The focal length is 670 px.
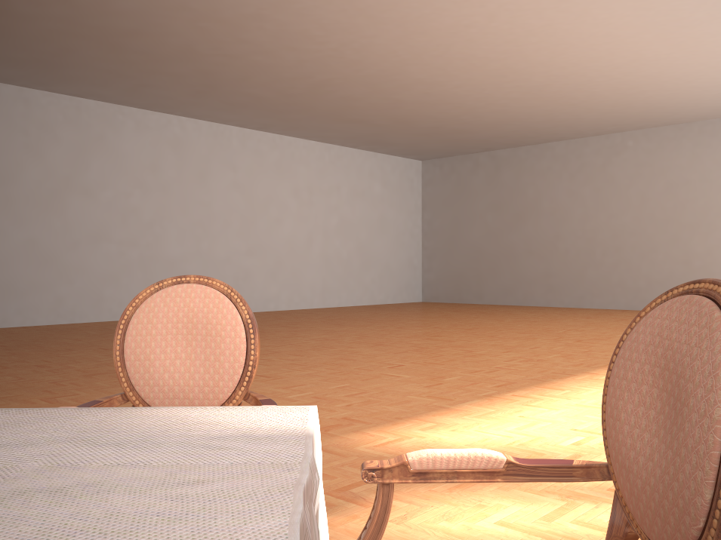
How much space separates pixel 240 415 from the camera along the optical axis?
1.22m

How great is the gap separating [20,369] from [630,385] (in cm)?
649

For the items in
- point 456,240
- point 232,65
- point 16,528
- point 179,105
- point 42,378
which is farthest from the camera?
point 456,240

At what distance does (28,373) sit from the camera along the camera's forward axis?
6.05 meters

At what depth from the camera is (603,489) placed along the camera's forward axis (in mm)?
2848

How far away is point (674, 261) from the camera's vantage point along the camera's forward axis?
1443 centimetres

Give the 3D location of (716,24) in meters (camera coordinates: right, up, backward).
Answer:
(4.46, 3.08, -8.53)

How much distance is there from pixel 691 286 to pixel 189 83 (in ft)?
36.0

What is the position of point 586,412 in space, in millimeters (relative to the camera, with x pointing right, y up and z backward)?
(1478, -934, -4370)

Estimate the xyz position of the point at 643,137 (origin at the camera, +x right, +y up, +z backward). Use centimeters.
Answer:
(623, 291, -1488)

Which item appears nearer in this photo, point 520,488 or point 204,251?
point 520,488

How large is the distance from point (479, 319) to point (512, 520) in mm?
10075

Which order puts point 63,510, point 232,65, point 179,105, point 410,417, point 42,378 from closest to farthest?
1. point 63,510
2. point 410,417
3. point 42,378
4. point 232,65
5. point 179,105

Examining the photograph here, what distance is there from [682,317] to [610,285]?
1537cm

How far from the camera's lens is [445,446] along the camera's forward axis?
3.54m

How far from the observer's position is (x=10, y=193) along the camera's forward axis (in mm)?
10988

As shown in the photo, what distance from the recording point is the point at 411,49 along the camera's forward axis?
30.8ft

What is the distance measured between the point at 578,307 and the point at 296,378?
1165 cm

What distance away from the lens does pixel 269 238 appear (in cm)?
1501

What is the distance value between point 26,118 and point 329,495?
418 inches

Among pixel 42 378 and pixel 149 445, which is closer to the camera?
pixel 149 445

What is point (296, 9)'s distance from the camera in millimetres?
7918

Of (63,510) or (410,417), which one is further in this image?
(410,417)
